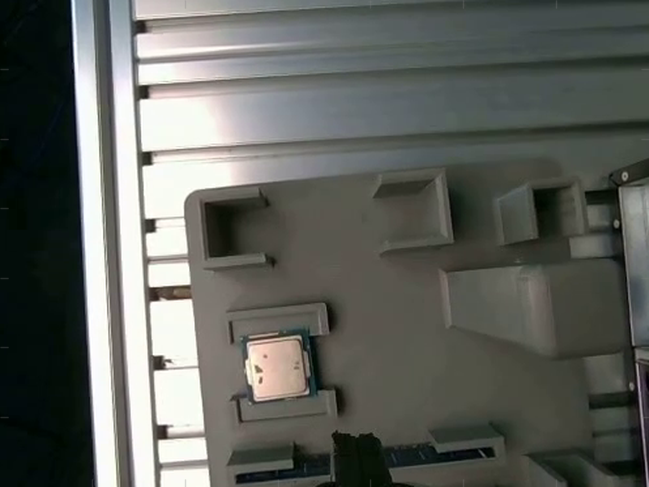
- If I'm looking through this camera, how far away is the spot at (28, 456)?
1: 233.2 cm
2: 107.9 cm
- 2
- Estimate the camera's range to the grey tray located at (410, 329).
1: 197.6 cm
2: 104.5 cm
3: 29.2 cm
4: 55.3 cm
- 3
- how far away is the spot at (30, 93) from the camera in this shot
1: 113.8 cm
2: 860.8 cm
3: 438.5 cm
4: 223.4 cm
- 1
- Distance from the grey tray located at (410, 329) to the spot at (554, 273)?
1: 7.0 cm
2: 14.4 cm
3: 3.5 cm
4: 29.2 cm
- 2
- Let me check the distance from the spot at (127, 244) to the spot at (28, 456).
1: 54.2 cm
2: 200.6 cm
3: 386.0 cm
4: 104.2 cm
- 4
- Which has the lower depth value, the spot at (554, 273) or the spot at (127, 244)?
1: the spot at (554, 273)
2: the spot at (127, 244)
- 1
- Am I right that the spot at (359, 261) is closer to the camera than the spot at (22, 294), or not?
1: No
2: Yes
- 2
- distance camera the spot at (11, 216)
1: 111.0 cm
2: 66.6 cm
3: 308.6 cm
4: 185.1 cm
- 1
